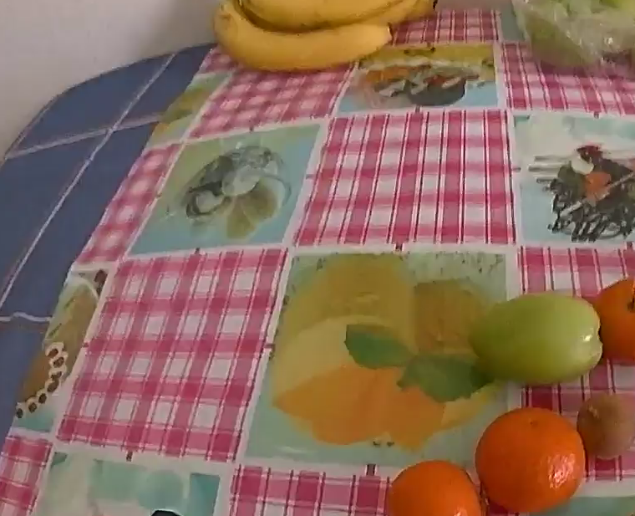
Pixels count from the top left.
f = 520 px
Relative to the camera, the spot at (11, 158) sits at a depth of 0.534 metres.
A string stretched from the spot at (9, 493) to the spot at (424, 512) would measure 0.235 metres.
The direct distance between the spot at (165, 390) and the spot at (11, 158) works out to 0.455 metres.
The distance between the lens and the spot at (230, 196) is 0.335 metres.
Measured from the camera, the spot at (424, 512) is 0.149 metres away.
